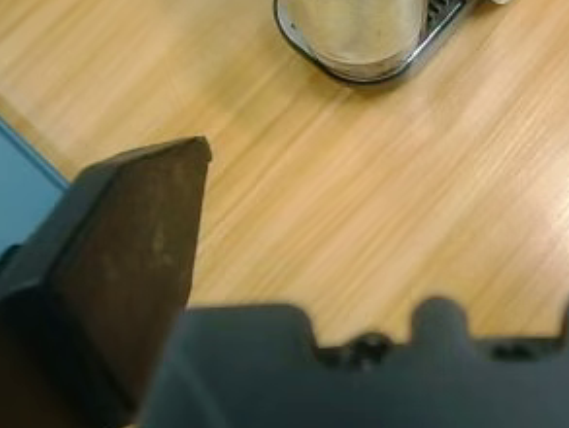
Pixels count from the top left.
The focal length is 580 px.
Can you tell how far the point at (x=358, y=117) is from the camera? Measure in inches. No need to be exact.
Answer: 12
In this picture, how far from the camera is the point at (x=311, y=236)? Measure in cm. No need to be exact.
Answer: 30
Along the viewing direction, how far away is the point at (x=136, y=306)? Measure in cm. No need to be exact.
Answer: 10
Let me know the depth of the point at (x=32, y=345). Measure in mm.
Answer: 86
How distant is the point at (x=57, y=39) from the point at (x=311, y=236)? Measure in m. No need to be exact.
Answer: 0.18
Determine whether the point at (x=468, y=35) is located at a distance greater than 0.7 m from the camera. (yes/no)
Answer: no
